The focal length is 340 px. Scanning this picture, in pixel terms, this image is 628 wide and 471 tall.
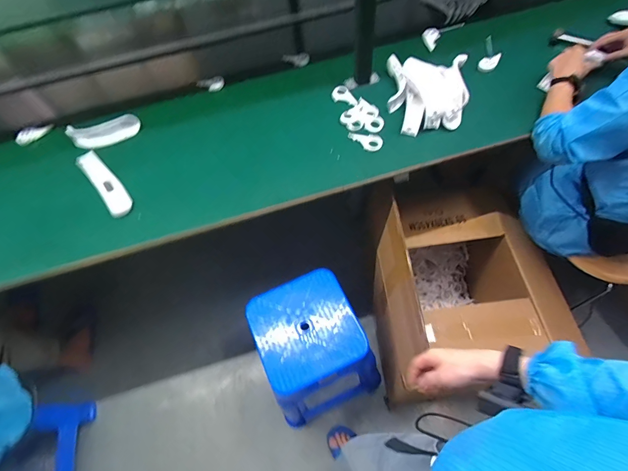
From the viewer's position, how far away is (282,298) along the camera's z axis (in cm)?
107.2

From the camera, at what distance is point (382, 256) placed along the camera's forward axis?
1065 millimetres

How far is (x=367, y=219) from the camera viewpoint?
148.9cm

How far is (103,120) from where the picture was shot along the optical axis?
41.24 inches

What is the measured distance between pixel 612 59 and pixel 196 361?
1.899m

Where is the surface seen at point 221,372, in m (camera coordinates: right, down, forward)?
(-0.377, 0.560, 1.402)

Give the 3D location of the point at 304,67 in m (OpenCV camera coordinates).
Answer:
(-0.032, -0.549, 1.123)

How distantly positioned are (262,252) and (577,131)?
121.5 cm

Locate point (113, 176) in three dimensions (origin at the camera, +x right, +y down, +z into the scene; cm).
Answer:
(-54.1, -15.8, 92.7)

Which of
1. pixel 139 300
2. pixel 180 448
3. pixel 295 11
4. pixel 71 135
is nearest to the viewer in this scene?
pixel 71 135

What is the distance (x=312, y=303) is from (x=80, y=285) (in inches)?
38.74

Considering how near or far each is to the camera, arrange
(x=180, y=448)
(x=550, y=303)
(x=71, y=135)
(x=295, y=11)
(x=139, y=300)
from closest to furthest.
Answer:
1. (x=71, y=135)
2. (x=550, y=303)
3. (x=180, y=448)
4. (x=139, y=300)
5. (x=295, y=11)

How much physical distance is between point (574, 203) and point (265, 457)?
129.7 cm

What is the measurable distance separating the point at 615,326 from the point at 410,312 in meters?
1.098

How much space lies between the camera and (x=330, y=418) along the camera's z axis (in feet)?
4.356

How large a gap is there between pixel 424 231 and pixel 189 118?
83.6cm

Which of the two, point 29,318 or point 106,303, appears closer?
point 29,318

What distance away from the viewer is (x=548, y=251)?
3.800ft

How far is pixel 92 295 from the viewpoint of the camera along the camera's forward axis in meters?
1.394

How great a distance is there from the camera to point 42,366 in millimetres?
1198

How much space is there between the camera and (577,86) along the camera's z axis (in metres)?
0.935

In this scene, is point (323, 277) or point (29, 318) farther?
point (29, 318)

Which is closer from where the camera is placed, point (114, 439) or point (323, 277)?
point (323, 277)
